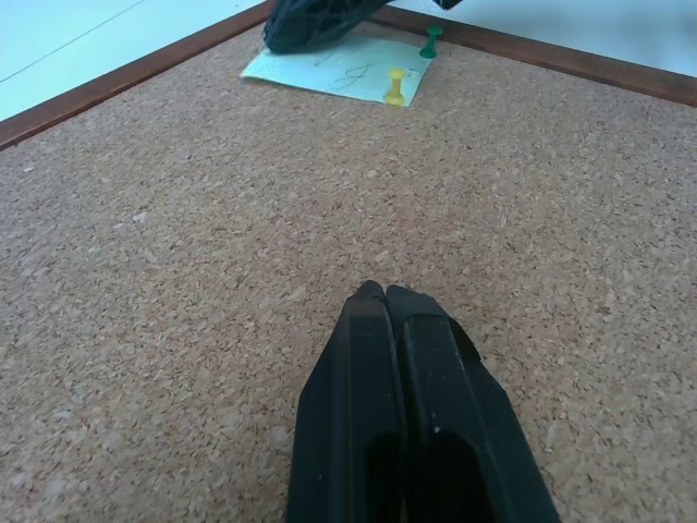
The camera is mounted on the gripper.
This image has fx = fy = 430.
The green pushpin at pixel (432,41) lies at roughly 188 mm from the camera.
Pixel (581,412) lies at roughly 87 mm from the camera.
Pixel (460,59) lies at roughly 188 mm from the camera.
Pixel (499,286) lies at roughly 108 mm from the camera.
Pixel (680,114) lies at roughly 153 mm from the camera.
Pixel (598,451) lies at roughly 82 mm from the camera.
